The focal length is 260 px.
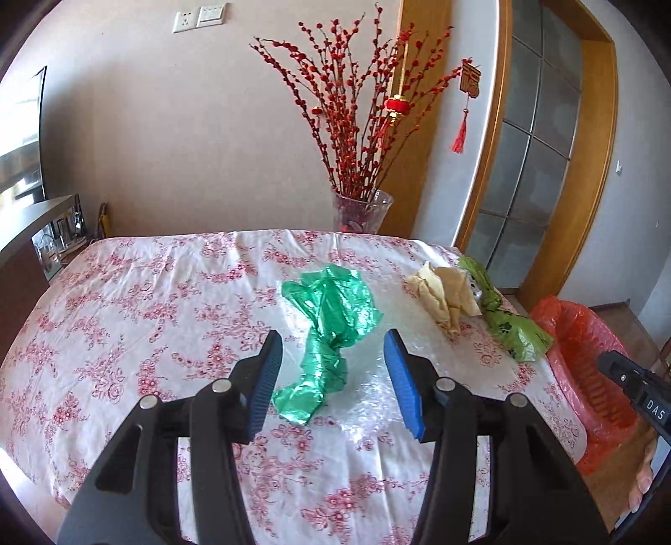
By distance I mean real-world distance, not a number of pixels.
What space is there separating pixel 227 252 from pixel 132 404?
223 mm

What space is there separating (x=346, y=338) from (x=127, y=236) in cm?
99.9

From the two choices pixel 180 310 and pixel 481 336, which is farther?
pixel 481 336

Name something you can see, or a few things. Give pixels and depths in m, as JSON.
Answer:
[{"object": "table", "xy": [138, 294], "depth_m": 0.238}]

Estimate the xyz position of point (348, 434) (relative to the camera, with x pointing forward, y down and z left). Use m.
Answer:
(0.157, 0.114, -0.011)

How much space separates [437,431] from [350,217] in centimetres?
48.1

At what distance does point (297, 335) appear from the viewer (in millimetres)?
235

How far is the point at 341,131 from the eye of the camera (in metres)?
0.397

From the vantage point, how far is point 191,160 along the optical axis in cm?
65.1

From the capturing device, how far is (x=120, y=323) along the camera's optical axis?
198 millimetres

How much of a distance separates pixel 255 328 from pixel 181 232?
0.739 metres

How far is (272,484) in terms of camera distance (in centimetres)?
12.0

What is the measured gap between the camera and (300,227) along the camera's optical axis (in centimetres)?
82.9

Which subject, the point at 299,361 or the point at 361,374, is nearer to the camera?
the point at 361,374

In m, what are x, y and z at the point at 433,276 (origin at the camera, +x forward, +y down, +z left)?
(0.263, 0.003, -0.107)

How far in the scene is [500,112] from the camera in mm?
607

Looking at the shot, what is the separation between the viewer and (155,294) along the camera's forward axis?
9.55 inches

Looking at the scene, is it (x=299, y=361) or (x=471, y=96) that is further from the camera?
(x=471, y=96)
